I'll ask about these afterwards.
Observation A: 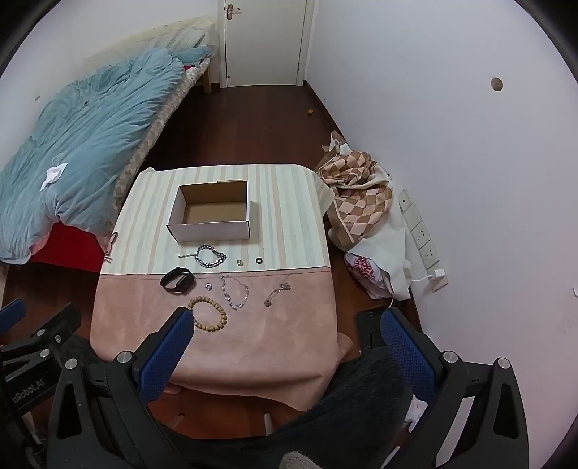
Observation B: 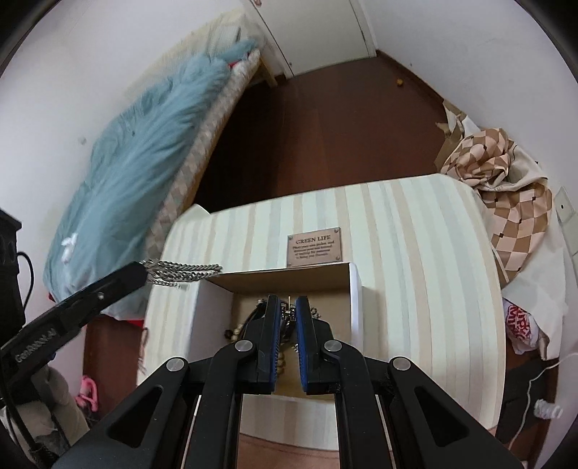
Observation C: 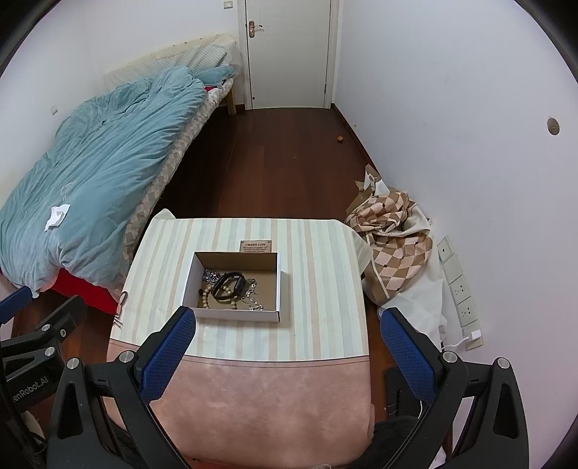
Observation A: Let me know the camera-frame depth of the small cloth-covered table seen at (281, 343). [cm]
Estimated at 40 cm.
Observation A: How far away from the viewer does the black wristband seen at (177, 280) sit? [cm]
I'd say 44 cm.
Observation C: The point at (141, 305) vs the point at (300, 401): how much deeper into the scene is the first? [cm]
Looks like 10 cm.
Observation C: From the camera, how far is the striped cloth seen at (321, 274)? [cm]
Its depth is about 48 cm.
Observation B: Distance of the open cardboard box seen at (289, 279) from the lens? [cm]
It's 23 cm away.
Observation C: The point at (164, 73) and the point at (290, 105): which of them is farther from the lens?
That would be the point at (290, 105).
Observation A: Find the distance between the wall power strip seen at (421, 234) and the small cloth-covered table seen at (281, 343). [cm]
Estimated: 70 cm.
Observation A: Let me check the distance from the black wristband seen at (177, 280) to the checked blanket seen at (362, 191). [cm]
approx 81 cm
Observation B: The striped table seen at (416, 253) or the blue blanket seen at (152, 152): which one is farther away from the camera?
The blue blanket, it's more distant.
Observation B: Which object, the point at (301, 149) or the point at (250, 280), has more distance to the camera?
The point at (301, 149) is deeper.
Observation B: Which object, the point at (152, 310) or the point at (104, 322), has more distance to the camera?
The point at (104, 322) lies farther out.
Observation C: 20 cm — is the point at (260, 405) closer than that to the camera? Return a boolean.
false
